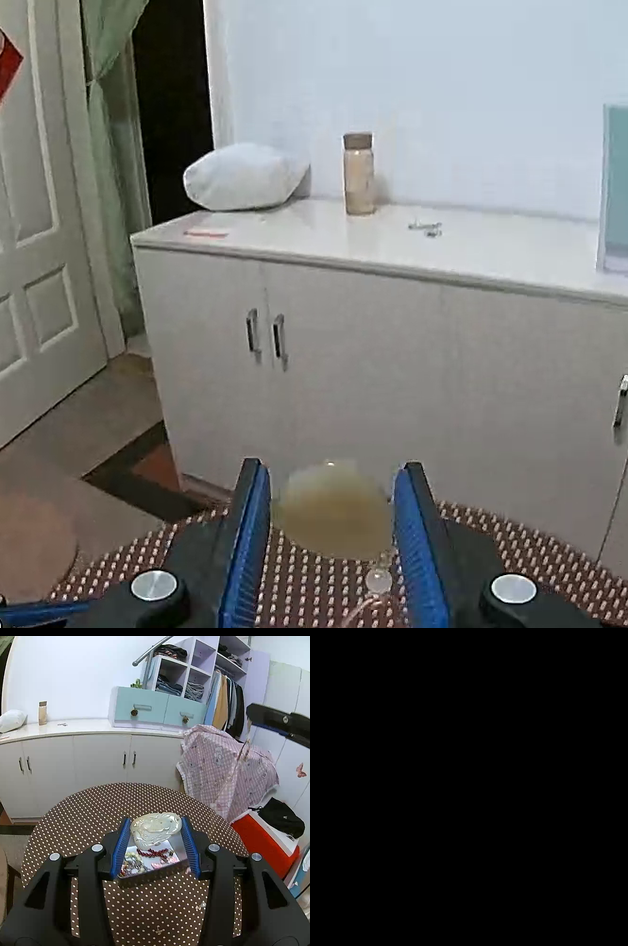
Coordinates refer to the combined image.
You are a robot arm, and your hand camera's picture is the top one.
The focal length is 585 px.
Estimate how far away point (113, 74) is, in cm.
219.9
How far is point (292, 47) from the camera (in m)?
1.45
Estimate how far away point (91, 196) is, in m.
2.18
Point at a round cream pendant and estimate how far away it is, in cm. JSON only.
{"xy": [330, 517], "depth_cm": 12.0}
